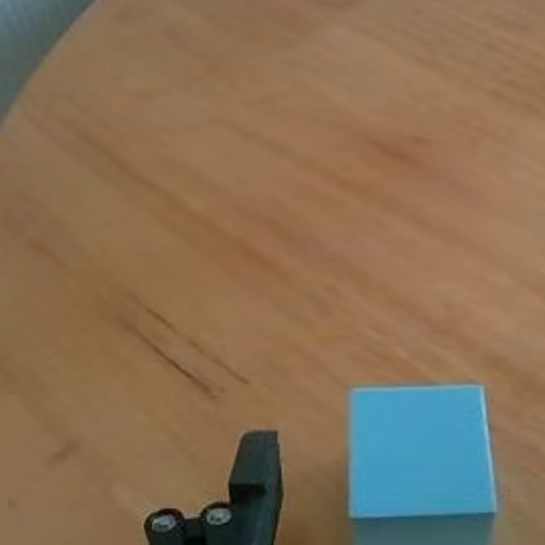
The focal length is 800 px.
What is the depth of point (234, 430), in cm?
20.7
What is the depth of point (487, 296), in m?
0.231
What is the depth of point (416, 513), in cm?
16.0
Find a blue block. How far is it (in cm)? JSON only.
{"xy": [422, 481], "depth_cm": 16.4}
